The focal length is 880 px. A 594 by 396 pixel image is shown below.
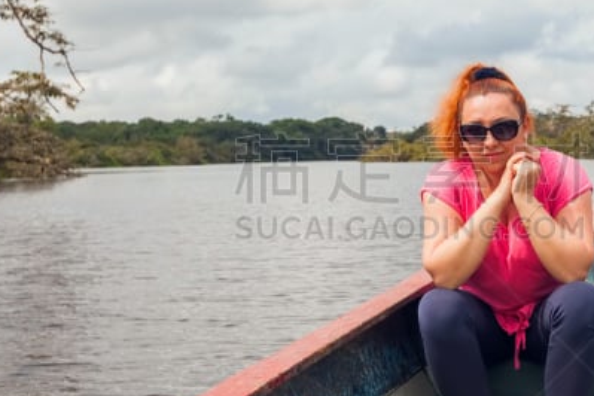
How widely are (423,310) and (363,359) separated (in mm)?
452

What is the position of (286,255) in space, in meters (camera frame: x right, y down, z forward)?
(-0.20, 1.23, 19.07)

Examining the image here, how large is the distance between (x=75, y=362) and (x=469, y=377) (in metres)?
7.37

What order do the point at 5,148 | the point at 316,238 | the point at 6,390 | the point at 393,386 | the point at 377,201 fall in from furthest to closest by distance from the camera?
the point at 5,148 → the point at 377,201 → the point at 316,238 → the point at 6,390 → the point at 393,386

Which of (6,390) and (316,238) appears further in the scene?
(316,238)

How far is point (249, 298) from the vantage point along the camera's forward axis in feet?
44.1

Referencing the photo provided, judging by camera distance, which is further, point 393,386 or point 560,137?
point 560,137

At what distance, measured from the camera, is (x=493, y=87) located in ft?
9.06

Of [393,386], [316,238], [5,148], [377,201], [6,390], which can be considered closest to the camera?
[393,386]

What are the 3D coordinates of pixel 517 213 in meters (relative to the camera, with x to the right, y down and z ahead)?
(0.73, 0.05, 2.84)

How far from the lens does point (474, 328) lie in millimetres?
2838

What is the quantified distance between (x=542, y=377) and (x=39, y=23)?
1032 cm

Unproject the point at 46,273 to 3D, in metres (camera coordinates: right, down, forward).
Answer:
(-4.61, 1.40, 17.10)

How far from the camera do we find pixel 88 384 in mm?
8496

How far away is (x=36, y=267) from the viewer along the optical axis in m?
18.0

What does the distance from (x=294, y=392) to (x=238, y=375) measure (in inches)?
9.0

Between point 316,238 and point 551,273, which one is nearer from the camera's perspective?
point 551,273

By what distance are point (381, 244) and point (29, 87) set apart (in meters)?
10.4

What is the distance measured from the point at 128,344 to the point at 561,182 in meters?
8.23

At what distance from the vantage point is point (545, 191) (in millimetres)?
2807

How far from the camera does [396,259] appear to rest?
17229 mm

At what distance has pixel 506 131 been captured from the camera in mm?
2713

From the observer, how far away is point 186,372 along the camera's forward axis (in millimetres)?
8867
